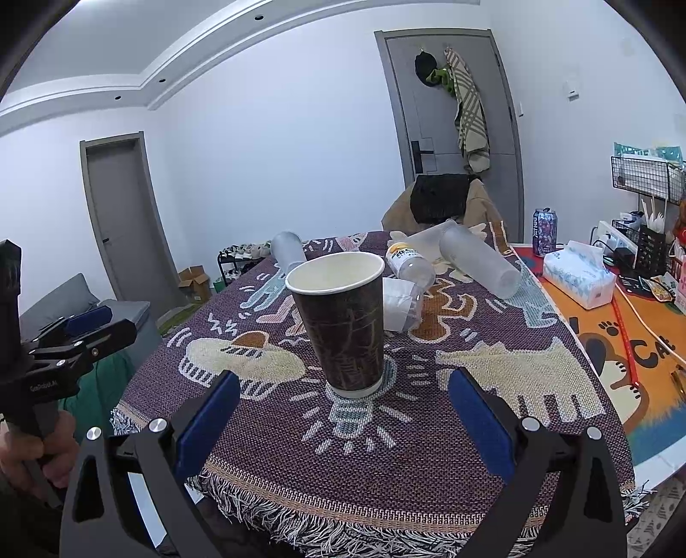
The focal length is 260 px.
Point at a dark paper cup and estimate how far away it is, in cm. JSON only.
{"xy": [337, 291], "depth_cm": 19.5}
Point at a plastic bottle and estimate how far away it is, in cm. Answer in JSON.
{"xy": [408, 264], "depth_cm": 42.8}
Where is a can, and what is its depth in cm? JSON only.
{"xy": [544, 217], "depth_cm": 45.2}
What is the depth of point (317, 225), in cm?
205.0
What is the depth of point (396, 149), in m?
1.63
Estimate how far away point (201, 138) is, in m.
1.88
